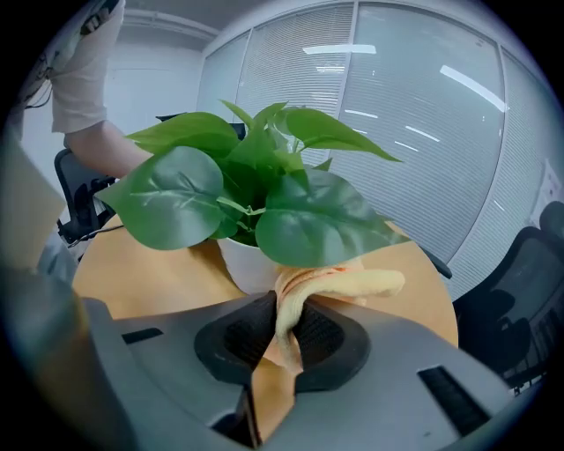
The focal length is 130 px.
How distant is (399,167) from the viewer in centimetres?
61.3

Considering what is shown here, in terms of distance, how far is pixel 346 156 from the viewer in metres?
0.77

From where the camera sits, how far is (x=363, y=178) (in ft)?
2.49

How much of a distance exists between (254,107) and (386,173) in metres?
1.23

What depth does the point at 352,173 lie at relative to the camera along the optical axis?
2.588 feet

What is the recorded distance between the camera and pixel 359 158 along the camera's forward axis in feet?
2.40

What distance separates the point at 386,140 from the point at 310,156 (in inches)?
20.18

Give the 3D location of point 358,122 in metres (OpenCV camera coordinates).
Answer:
(0.464, -0.635, 0.649)

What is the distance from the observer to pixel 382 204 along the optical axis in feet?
2.43

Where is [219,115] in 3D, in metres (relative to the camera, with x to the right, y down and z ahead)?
(-0.764, -1.306, 1.246)

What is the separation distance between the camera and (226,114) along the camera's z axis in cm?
118.1

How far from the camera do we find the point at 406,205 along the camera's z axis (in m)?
0.65

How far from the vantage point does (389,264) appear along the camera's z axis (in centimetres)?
28.2

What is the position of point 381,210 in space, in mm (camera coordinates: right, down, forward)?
(636, -95, 757)
